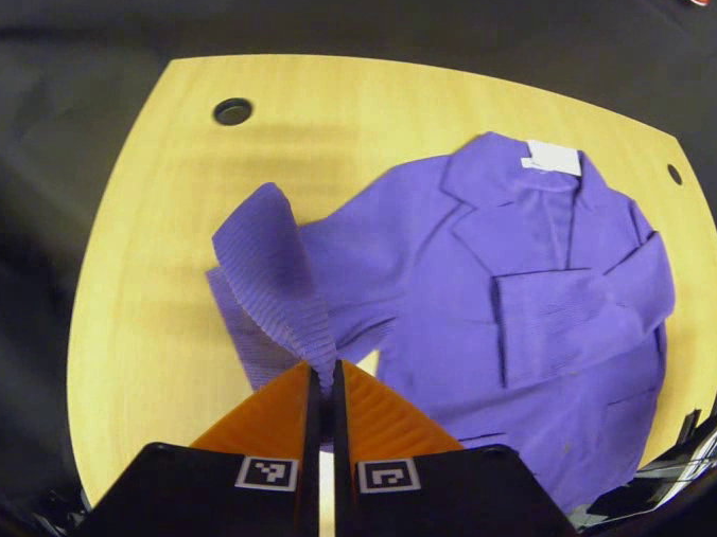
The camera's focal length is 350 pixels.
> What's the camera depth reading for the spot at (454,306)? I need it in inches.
Roughly 13.4 inches.
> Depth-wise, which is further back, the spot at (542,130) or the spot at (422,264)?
The spot at (542,130) is more distant.
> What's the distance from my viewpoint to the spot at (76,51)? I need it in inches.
Depth: 11.9 inches.
